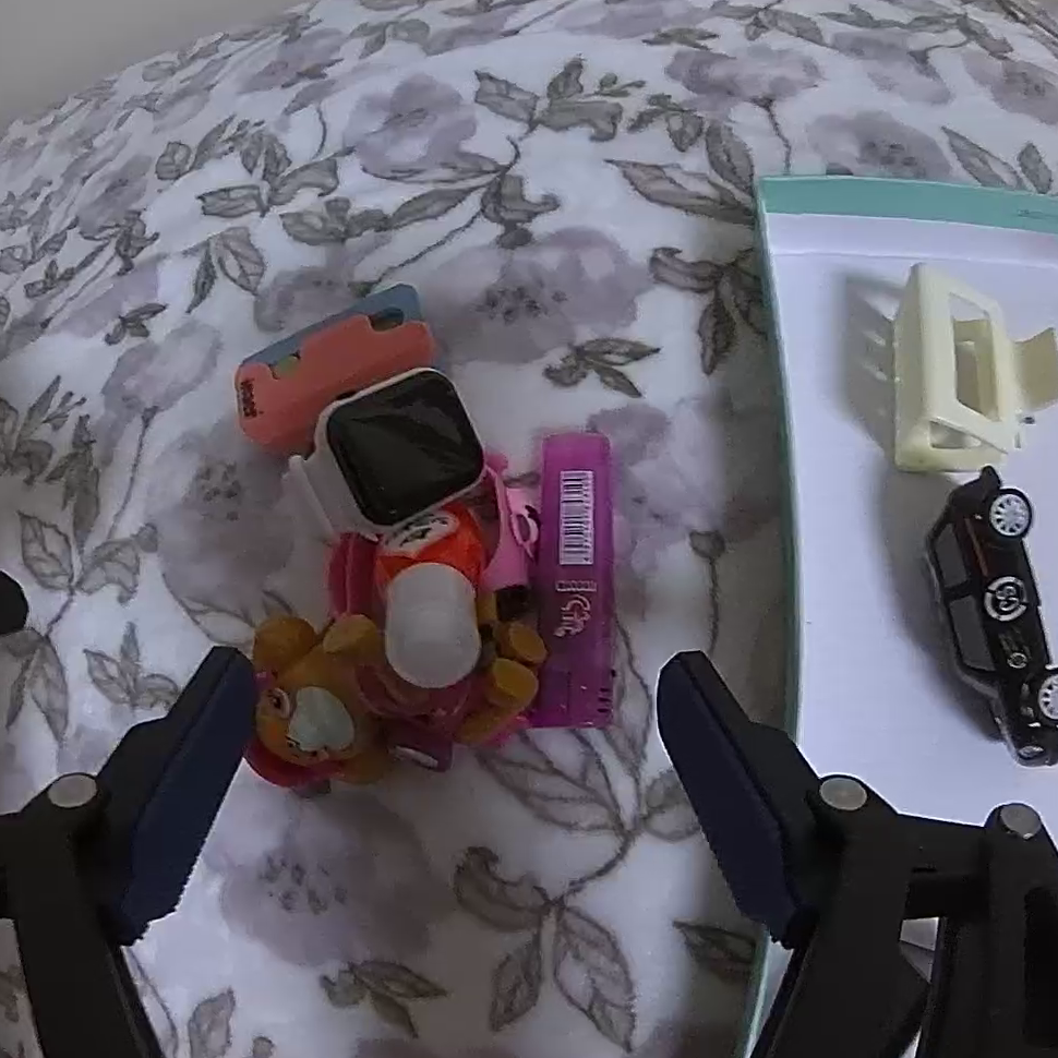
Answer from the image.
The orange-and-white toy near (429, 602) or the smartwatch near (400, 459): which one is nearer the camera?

The orange-and-white toy.

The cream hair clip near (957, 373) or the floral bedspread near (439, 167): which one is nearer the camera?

The cream hair clip.

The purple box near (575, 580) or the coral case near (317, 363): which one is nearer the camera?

The purple box.

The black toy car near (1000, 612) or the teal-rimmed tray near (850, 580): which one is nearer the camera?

The black toy car.

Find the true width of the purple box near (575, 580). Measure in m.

0.020 metres.

